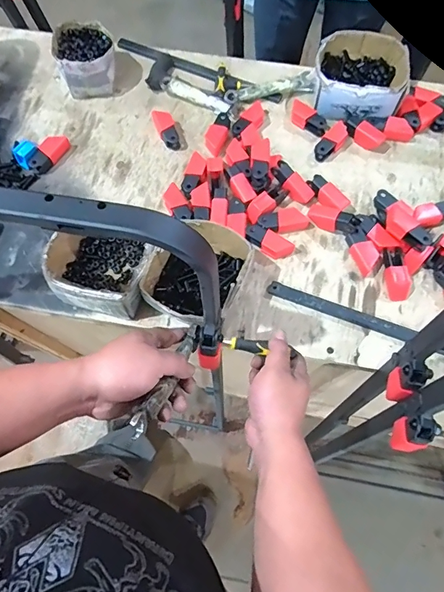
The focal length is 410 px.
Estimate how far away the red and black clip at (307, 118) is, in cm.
79.4
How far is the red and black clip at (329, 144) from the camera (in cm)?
77.5
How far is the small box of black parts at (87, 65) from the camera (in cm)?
82.9
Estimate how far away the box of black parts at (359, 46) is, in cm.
81.9
